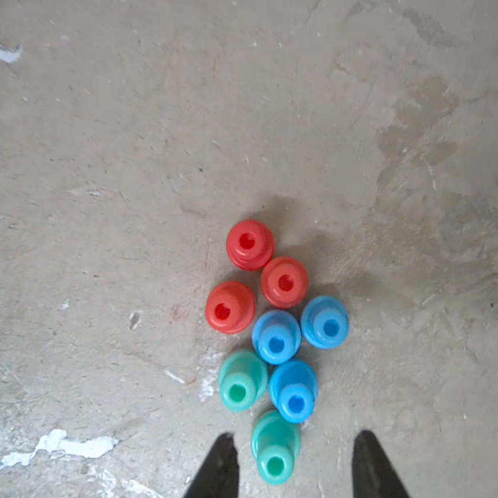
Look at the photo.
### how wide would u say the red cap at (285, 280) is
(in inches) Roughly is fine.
1 inch.

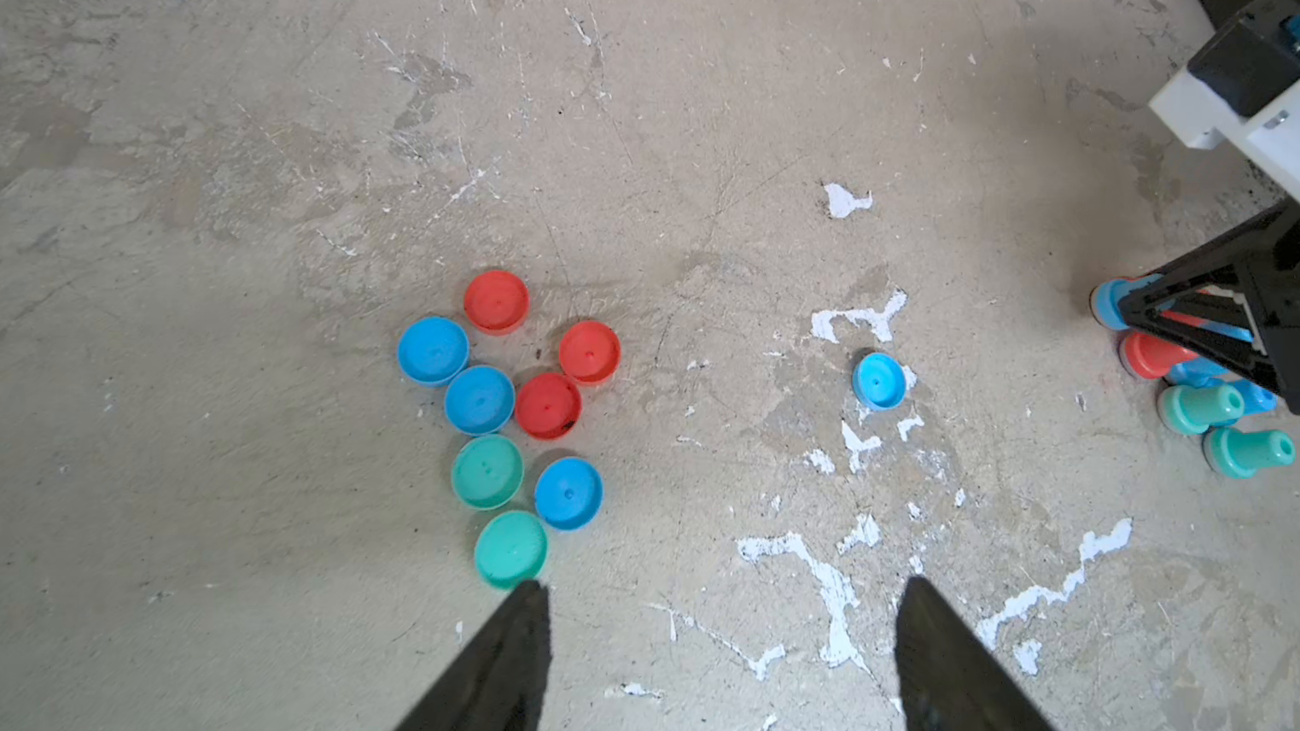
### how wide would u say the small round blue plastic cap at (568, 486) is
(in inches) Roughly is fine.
1 inch.

